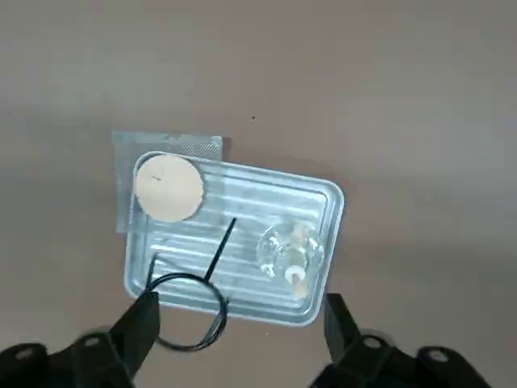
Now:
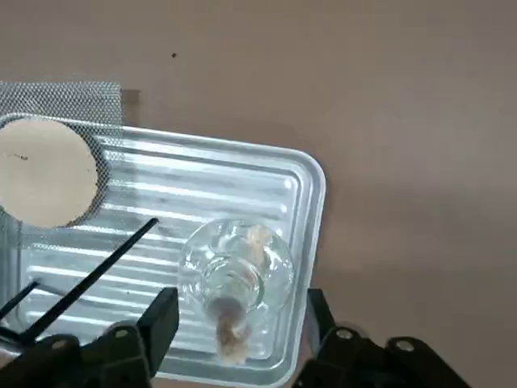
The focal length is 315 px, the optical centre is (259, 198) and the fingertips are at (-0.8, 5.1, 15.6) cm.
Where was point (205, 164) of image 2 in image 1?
[267, 185]
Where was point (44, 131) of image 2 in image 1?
[172, 163]
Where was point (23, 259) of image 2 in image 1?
[148, 240]
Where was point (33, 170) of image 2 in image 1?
[164, 186]
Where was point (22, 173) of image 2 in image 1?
[157, 188]
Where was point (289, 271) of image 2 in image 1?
[323, 251]
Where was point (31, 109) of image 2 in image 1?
[164, 149]
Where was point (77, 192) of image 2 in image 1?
[190, 201]
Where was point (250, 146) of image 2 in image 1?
[296, 176]
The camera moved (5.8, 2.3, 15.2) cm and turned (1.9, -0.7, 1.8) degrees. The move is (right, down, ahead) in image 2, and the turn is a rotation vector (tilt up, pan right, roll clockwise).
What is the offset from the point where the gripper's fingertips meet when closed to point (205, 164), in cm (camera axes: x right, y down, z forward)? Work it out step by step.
Match in image 1: (267, 185)
Lens distortion: small
Without the rotation = (267, 185) rotated by (-1.9, 0.7, -1.8) degrees = (271, 195)
Parallax in x = 271 - 205 = 66 px
Pixels from centre = 271 - 259 = 12 px
Depth = (focal length * move right - pixels from centre * move ahead) / parallax = (315 * 5.8 - 12 * 15.2) / 66 = (1827 - 182.4) / 66 = 1644.6 / 66 = 24.9 cm
Right of the camera = (x - centre x) * depth / focal length = (205 - 259) * 24.9 / 315 = -4.3 cm
Down from the camera = (y - centre y) * depth / focal length = (164 - 198) * 24.9 / 315 = -2.7 cm
From the fingertips = (right, down, depth) - fingertips = (-4.3, -2.7, 24.9) - (-0.8, 5.1, 15.6) = (-3.5, -7.8, 9.3) cm
Between the fingers? no
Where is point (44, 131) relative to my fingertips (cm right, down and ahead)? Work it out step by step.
Match in image 1: (172, 163)
Lens distortion: small
Without the rotation = (172, 163) rotated by (-1.9, 0.7, -1.8) degrees = (175, 176)
Parallax in x = 175 - 44 = 131 px
Pixels from centre = 175 - 259 = -84 px
Depth = (focal length * move right - pixels from centre * move ahead) / parallax = (315 * 5.8 - (-84) * 15.2) / 131 = (1827 - (-1276.8)) / 131 = 3103.8 / 131 = 23.7 cm
Right of the camera ~ -16.5 cm
Down from the camera ~ -5.1 cm
From the fingertips = (right, down, depth) - fingertips = (-16.5, -5.1, 23.7) - (-0.8, 5.1, 15.6) = (-15.7, -10.2, 8.1) cm
Between the fingers? no
